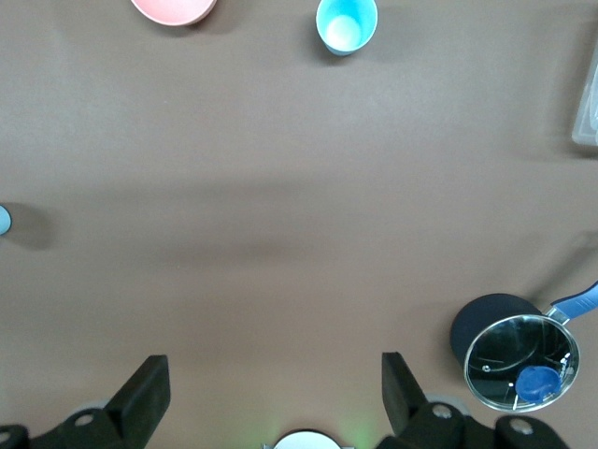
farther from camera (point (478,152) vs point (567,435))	Point (567,435)
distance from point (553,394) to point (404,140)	16.9 inches
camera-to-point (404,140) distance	22.0 inches
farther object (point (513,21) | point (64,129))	Point (64,129)
